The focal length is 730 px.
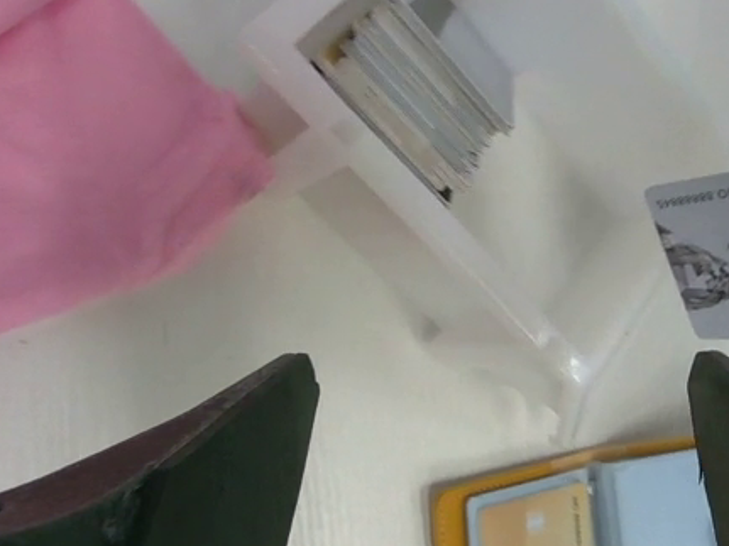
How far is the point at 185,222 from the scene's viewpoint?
0.242m

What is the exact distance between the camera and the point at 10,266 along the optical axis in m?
0.233

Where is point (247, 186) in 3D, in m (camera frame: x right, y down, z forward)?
(-0.035, -0.027, 0.240)

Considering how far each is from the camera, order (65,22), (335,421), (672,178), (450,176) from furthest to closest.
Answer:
(672,178), (335,421), (65,22), (450,176)

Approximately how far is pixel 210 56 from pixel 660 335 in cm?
23.0

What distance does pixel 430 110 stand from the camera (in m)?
0.222

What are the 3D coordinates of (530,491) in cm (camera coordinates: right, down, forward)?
(6.7, 8.9, 29.0)

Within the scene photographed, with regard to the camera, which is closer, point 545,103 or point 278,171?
point 278,171

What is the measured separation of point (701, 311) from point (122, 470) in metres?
0.168

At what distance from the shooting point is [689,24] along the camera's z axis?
0.359 m

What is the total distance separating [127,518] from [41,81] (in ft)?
0.644

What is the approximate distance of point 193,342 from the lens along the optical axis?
0.257m

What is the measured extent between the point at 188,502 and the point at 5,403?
0.536 feet

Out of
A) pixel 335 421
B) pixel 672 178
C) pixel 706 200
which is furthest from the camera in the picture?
pixel 672 178

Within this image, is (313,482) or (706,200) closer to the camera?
(706,200)

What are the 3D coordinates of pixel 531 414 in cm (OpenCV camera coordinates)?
(7.1, 6.1, 30.3)

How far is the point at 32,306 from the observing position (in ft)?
0.761

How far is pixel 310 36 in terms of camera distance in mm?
201

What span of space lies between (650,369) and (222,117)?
0.718 ft

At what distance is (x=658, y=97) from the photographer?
0.270 metres

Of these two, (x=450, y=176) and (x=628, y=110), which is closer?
(x=450, y=176)

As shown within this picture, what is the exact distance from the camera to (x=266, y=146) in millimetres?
245

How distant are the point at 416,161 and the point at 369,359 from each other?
8.9cm
